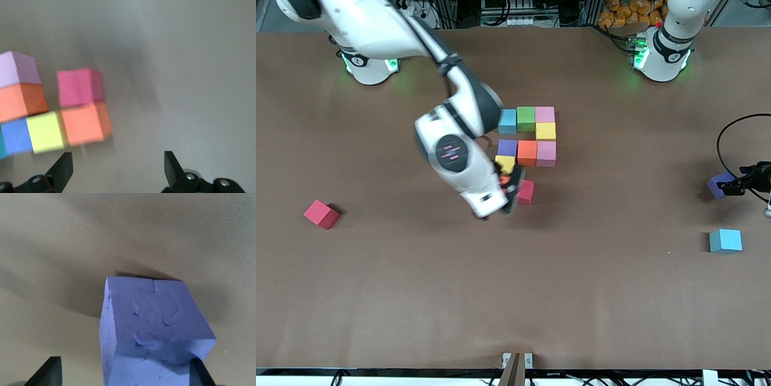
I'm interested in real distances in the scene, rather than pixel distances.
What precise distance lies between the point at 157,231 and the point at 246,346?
14.9 cm

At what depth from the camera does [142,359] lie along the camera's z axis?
0.437ft

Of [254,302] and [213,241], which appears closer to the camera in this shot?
[213,241]

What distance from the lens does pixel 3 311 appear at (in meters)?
0.21

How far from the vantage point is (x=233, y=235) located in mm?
147

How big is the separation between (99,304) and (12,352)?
131mm

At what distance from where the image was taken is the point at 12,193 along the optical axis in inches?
5.81

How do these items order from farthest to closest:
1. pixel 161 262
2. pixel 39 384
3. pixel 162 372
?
pixel 161 262, pixel 162 372, pixel 39 384

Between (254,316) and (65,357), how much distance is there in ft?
0.66

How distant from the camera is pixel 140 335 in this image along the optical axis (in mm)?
125

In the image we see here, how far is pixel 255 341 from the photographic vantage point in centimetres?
20.5

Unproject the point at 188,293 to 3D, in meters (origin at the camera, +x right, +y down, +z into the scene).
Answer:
(0.046, 0.003, 0.164)

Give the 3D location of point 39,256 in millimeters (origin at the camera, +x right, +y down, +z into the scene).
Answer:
(-69, -26, 174)

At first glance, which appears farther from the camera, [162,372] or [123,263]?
[123,263]

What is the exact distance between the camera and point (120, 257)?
0.547 feet

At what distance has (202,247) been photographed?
6.11 inches

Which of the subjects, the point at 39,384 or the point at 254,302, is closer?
the point at 39,384

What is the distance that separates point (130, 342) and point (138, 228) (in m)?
0.08

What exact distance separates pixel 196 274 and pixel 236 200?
59mm

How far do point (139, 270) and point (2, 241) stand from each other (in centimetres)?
10.7

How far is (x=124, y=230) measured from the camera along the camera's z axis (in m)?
0.15

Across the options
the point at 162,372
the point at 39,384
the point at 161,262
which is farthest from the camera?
the point at 161,262

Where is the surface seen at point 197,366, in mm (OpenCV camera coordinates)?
(44, 48, 135)
